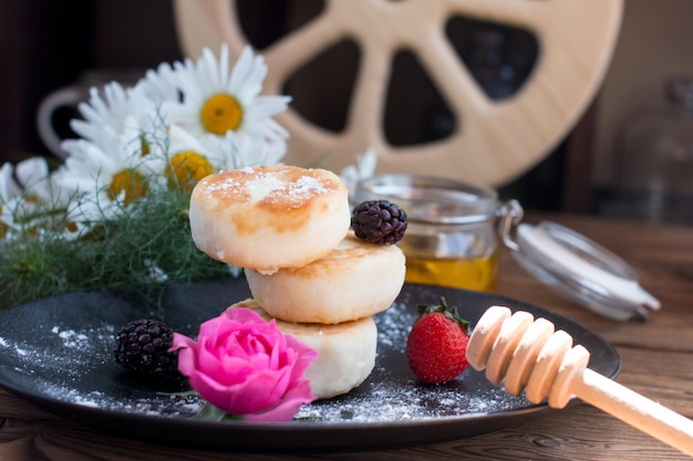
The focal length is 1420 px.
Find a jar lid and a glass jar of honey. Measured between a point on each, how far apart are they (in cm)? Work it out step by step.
Jar lid: pixel (582, 271), depth ≈ 71.7 cm
Glass jar of honey: pixel (444, 227), depth ≈ 68.8 cm
Gap across the image ≈ 7.5 cm
Depth gap = 71.7 − 68.8 = 2.9 cm
Distance = √(gap across the image² + depth gap²) = √(7.5² + 2.9²) = 8.0 cm
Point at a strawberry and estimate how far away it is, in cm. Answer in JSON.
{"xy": [437, 343], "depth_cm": 56.8}
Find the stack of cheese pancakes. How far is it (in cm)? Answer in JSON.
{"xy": [302, 263], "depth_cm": 54.3}
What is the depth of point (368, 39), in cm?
90.1
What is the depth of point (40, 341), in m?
0.57
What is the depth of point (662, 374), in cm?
63.5
